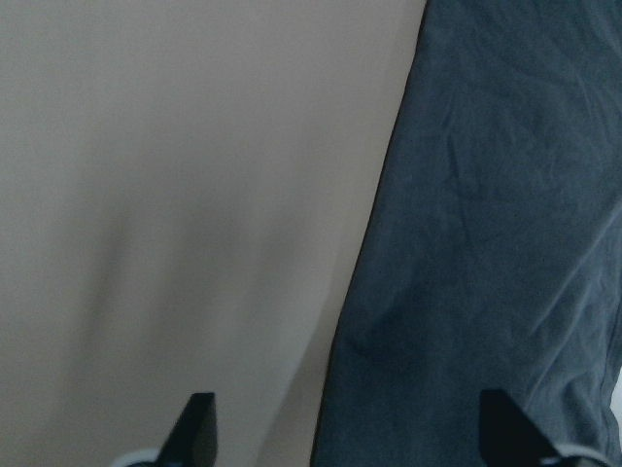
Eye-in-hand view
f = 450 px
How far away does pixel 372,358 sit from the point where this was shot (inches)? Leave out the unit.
11.4
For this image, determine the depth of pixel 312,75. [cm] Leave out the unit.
25.9
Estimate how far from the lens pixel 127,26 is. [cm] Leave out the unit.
20.0
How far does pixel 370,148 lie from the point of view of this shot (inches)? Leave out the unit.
11.3
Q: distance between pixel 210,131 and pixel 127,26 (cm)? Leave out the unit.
5.8
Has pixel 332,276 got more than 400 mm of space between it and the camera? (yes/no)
no
